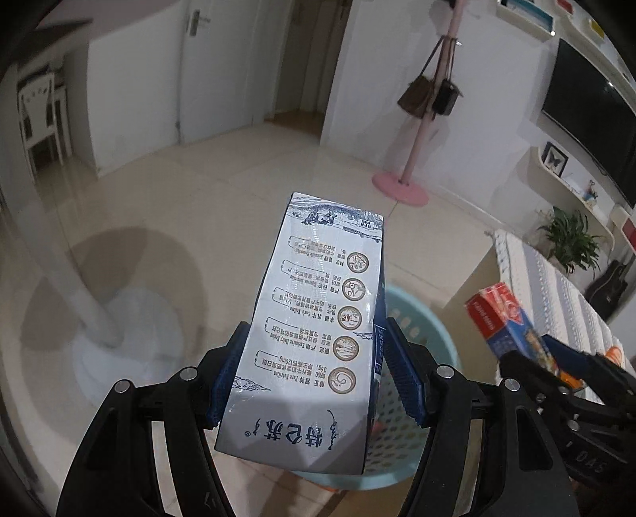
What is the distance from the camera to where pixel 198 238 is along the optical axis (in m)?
0.820

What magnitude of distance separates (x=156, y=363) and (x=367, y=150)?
5.598 feet

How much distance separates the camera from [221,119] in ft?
5.258

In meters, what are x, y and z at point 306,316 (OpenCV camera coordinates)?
(-0.005, 0.023, 0.106)

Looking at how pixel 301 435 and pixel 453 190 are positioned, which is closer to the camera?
pixel 301 435

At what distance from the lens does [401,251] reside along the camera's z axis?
3.196ft

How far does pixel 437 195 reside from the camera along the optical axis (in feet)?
4.935

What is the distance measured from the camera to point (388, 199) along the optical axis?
127.7 centimetres

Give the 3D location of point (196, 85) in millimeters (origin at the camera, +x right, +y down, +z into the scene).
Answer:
(-848, -1226, 1199)

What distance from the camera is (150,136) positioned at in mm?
1196

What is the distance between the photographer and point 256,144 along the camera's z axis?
157.4cm

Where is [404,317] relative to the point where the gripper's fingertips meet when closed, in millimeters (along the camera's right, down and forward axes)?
(126, 45, 206)

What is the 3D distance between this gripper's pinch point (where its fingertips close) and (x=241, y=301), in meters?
0.591

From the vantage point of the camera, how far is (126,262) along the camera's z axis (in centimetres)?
66.7

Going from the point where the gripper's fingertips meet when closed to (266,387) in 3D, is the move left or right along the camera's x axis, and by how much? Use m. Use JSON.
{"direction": "left", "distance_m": 0.020}

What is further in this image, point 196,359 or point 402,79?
point 402,79

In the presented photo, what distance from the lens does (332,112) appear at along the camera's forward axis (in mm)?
1538

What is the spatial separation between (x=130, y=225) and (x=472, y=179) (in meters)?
1.916

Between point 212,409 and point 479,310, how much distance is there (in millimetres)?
149

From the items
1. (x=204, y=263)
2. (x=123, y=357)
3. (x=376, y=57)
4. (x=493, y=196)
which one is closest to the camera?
(x=123, y=357)

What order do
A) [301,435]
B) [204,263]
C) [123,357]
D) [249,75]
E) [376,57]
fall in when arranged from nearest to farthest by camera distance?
[301,435], [123,357], [204,263], [376,57], [249,75]

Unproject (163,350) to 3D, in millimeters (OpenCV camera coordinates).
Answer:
(-388, 220, 495)

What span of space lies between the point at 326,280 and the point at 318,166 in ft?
4.729

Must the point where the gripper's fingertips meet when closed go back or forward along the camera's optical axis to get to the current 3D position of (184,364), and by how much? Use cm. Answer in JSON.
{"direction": "forward", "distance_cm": 37.0}

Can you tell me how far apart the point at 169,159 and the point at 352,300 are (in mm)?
1629

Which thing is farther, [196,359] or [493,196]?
[493,196]

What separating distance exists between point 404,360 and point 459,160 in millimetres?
1652
